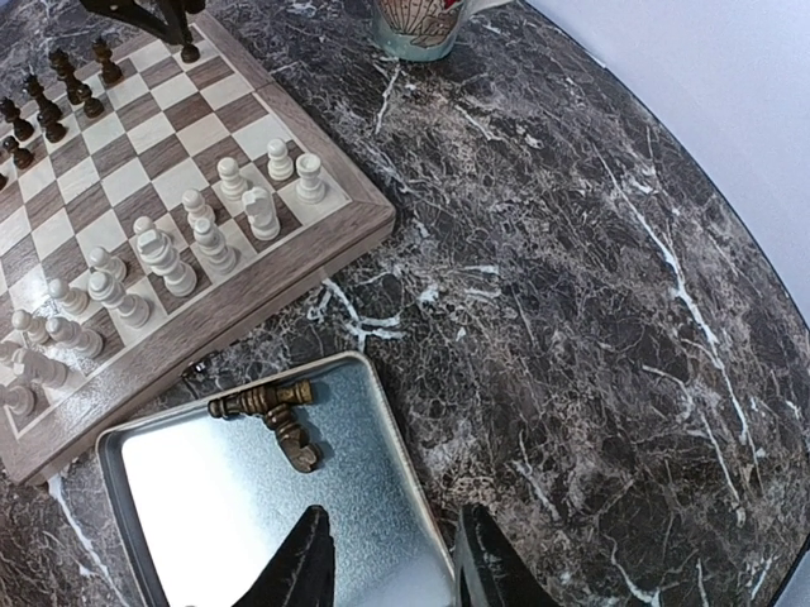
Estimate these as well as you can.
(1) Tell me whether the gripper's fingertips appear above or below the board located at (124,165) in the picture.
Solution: below
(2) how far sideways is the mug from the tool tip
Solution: right: 1.6 cm
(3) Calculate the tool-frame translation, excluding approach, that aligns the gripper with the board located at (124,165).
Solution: left: 18.2 cm, up: 6.7 cm
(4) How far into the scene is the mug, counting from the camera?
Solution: about 30.5 cm
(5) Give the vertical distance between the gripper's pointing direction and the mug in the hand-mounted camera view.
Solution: up: 15.7 cm
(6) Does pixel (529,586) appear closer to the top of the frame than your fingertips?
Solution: no
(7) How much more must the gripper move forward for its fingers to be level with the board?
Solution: about 19.7 cm
